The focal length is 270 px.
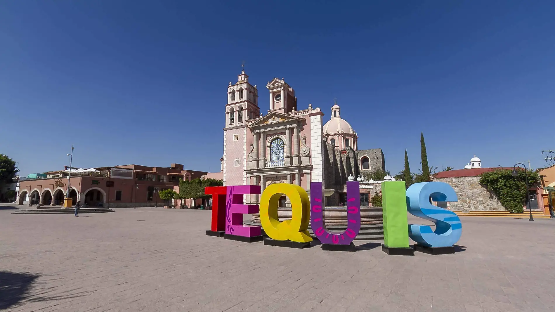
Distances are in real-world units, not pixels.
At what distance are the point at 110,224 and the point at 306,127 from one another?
19424 mm

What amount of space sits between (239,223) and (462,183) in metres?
24.9

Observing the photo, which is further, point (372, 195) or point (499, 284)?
point (372, 195)

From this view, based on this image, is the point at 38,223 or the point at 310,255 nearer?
the point at 310,255

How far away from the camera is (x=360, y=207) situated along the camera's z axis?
8.55 m

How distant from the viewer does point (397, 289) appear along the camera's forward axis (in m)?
4.75

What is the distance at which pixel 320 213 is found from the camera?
8.52 m

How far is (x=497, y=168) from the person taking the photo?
25.5m

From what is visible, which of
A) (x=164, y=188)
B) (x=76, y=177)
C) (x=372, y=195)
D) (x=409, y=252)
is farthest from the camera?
(x=164, y=188)

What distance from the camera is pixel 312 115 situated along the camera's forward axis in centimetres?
2820

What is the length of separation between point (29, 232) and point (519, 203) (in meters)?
34.1

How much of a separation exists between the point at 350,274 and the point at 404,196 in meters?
3.41

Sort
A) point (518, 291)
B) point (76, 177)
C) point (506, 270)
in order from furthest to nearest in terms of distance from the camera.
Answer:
point (76, 177) > point (506, 270) > point (518, 291)

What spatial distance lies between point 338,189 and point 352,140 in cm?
1903

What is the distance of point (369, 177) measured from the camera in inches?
1734

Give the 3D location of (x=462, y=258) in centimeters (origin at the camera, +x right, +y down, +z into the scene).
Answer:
(489, 272, 715)

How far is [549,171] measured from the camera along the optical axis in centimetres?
2505

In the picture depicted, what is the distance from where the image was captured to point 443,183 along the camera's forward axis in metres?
8.02

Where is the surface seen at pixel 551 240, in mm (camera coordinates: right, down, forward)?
(10290, 3174, 10141)

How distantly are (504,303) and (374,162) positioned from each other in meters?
43.9

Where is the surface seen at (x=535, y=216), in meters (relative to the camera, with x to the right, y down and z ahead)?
(20.88, 4.85, 21.83)

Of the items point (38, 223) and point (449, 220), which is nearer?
point (449, 220)

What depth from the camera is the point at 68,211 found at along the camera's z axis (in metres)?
28.1
